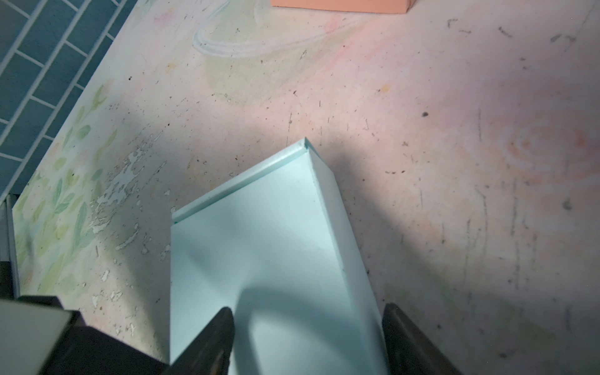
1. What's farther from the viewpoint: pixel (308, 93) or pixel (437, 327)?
Pixel (308, 93) is further.
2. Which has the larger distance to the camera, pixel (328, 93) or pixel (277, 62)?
I'd go with pixel (277, 62).
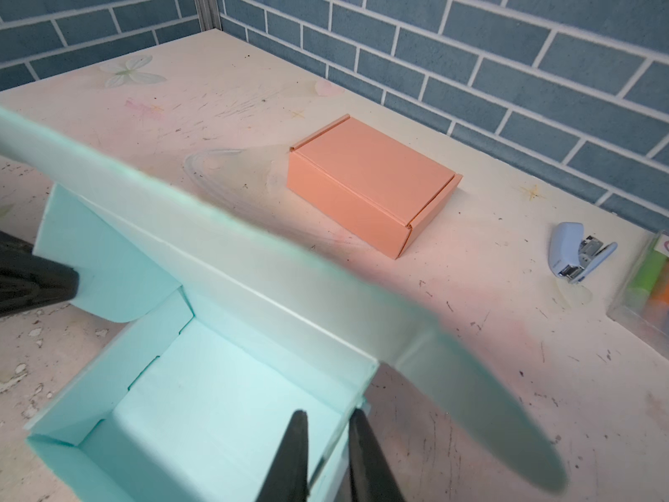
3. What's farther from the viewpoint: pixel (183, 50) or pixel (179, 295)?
Pixel (183, 50) is further.
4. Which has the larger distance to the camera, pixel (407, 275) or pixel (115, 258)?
I'd go with pixel (407, 275).
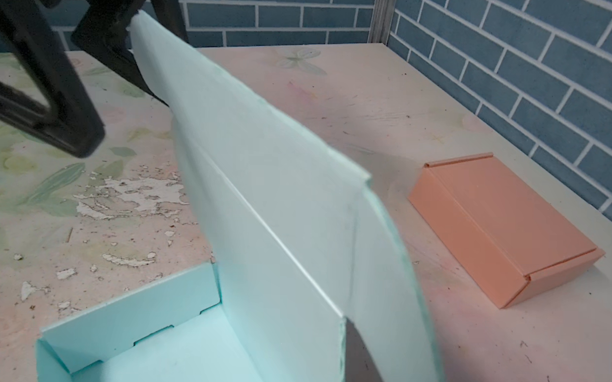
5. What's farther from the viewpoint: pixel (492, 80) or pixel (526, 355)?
Pixel (492, 80) is further.
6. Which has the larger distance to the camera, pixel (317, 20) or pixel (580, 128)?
I'd go with pixel (317, 20).
